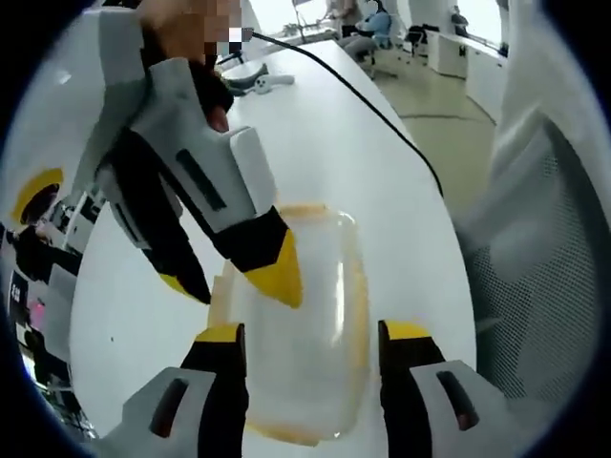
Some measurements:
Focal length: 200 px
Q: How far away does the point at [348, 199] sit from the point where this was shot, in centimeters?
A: 24.8 cm.
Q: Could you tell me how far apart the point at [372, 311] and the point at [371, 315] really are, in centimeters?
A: 0.4 cm.
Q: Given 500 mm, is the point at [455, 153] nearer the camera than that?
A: No.
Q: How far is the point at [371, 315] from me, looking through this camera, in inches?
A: 7.0 in.
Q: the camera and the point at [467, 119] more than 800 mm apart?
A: Yes.
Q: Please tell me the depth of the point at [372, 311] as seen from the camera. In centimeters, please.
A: 17.9 cm.
